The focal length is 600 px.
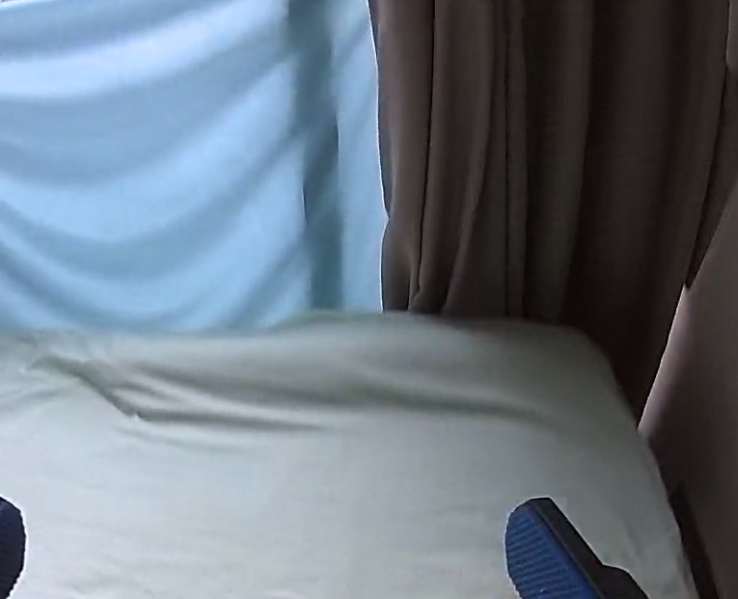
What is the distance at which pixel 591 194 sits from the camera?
936 mm

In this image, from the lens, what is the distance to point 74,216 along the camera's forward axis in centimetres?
109.6

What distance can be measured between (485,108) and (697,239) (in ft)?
1.371

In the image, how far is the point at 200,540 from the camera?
2.107 feet

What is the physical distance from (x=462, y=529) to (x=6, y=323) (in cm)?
114.2

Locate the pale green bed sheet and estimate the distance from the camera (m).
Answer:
[163,500], 0.691 m

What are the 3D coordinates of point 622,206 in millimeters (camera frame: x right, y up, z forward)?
(432, 158, 931)

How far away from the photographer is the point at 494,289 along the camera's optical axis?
97.8 cm

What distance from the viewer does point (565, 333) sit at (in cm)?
91.0

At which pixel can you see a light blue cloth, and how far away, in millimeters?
[105,181], 1061 millimeters

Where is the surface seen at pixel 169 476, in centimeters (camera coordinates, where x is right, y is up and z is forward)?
(-25.8, -23.4, 72.3)

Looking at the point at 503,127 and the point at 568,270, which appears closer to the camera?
the point at 503,127

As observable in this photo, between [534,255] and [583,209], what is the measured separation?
11.6cm

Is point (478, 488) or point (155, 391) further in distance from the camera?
point (155, 391)

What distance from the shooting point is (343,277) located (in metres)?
1.209

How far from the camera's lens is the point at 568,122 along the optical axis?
33.46 inches

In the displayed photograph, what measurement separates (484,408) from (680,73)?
1.981ft

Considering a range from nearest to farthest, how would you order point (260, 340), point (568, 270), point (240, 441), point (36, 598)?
point (36, 598)
point (240, 441)
point (260, 340)
point (568, 270)

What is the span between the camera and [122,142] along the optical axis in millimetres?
1022
